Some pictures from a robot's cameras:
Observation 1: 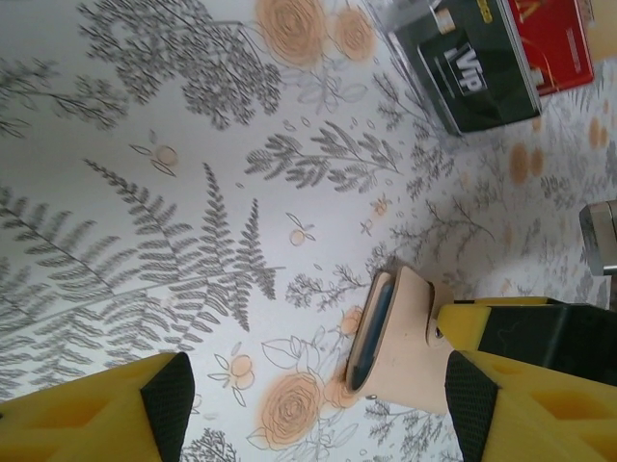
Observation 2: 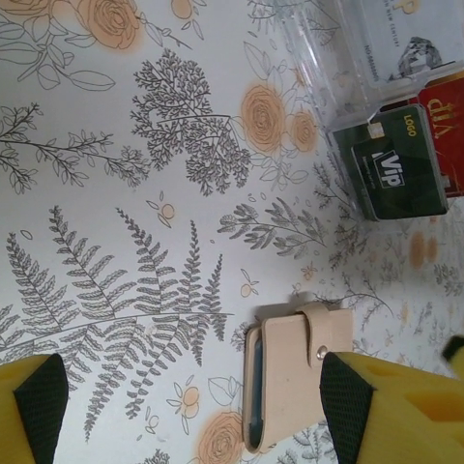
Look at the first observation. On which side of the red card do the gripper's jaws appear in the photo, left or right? left
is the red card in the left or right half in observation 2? right
